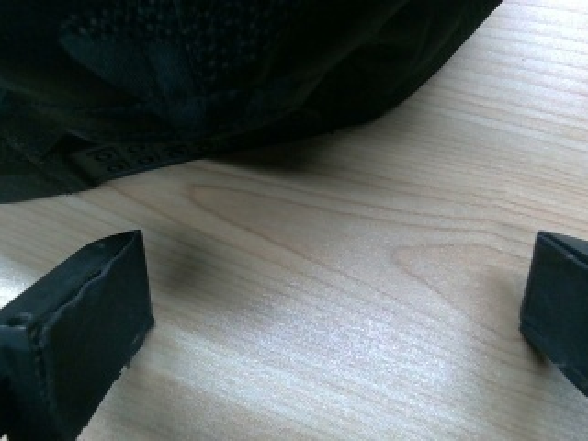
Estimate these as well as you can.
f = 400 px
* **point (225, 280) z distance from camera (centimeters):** 10.4
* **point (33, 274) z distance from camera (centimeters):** 10.6
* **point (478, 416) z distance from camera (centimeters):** 8.9
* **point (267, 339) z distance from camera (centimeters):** 9.7
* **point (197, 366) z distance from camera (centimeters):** 9.5
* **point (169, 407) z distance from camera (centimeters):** 9.1
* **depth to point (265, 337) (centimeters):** 9.7
